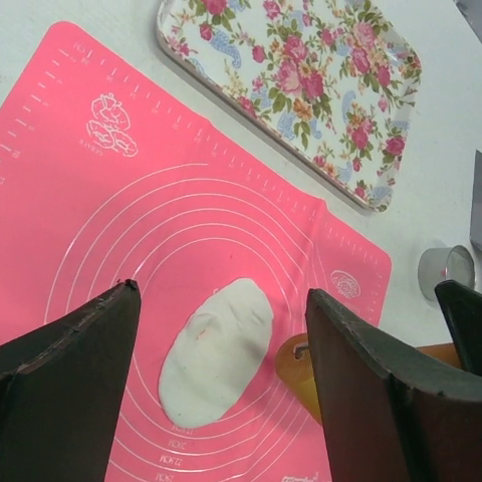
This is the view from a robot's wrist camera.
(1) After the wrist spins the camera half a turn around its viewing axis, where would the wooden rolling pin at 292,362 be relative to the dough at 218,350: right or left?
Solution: left
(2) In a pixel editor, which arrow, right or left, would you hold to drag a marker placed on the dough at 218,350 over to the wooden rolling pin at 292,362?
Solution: right
